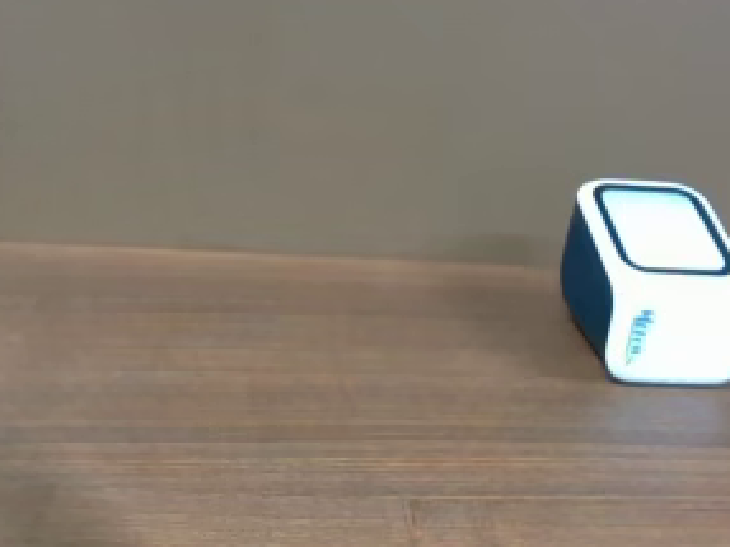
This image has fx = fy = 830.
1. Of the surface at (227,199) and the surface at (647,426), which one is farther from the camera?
the surface at (227,199)
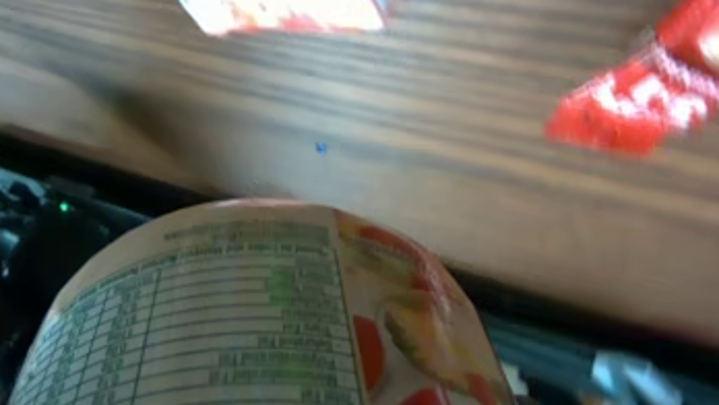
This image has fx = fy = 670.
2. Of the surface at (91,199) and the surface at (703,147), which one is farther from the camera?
the surface at (91,199)
